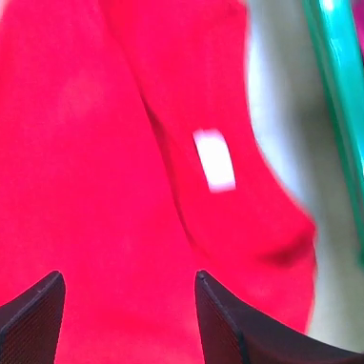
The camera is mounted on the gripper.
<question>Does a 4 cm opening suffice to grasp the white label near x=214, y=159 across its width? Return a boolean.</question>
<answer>true</answer>
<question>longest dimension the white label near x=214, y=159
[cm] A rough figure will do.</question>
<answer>4 cm</answer>
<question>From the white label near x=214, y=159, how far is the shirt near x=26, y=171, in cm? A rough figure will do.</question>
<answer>12 cm</answer>
